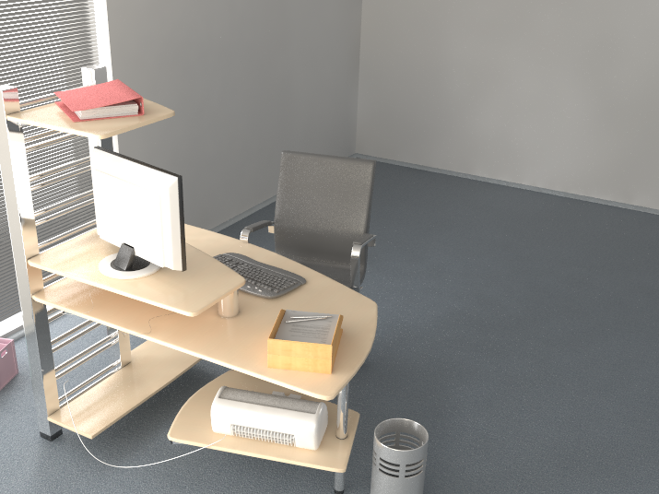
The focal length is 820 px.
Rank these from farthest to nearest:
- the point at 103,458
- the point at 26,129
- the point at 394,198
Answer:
the point at 394,198 → the point at 26,129 → the point at 103,458

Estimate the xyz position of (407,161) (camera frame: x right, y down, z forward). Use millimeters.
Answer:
(705, -767, 7407)

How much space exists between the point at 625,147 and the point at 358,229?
3283 mm

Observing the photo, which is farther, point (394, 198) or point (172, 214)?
point (394, 198)

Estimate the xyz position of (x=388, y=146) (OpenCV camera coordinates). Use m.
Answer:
(0.53, -0.91, 7.45)

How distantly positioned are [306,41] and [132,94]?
357 cm

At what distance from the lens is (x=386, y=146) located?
294 inches

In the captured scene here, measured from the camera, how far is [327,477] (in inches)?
135

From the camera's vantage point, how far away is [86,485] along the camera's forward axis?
3334 mm

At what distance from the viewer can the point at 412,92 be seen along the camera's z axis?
716 centimetres

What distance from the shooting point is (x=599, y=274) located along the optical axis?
5.40 m

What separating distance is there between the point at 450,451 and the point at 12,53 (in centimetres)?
287

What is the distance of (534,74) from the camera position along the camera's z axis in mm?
6597

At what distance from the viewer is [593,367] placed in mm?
4319

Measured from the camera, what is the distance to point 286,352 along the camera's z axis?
2.81m

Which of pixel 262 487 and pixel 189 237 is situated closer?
pixel 262 487

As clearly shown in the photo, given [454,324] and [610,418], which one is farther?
[454,324]

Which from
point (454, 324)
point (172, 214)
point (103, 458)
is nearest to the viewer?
point (172, 214)

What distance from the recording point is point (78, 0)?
173 inches

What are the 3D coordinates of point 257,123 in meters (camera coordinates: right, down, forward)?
(-0.53, -0.92, 6.07)

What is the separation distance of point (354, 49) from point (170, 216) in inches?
180

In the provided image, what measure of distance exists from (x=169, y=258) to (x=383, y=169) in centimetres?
446

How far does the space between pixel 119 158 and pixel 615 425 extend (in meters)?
2.55
